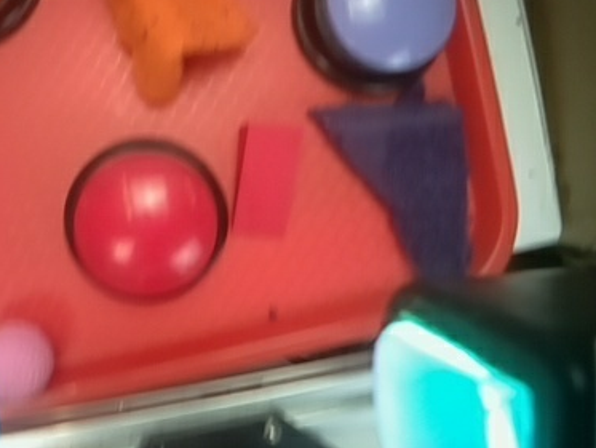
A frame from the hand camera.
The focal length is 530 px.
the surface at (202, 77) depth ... 282 millimetres
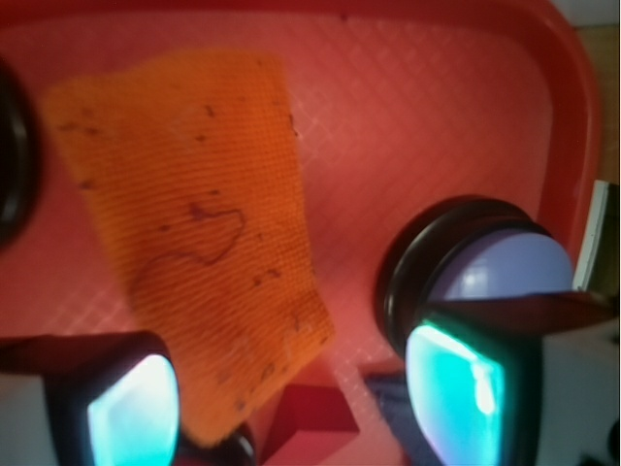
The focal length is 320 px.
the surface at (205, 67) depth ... 103 millimetres
